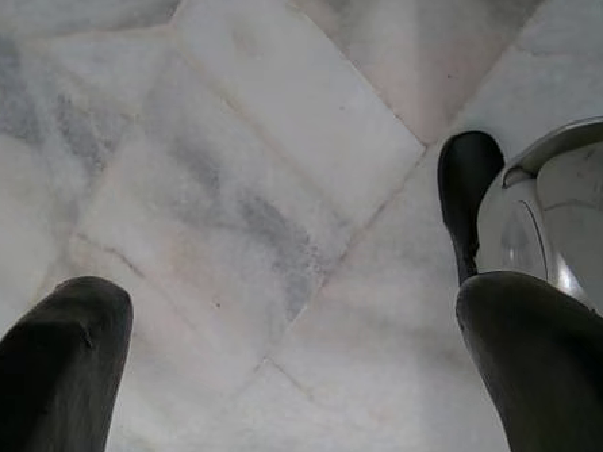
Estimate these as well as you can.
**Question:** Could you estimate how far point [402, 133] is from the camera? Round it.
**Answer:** about 59 cm

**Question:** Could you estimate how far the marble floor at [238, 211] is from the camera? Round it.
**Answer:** about 61 cm

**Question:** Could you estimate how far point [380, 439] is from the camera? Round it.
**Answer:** about 64 cm

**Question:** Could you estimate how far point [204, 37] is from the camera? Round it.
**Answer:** about 59 cm

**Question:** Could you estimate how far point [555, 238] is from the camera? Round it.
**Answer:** about 26 cm

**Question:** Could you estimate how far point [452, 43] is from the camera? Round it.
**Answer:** about 58 cm

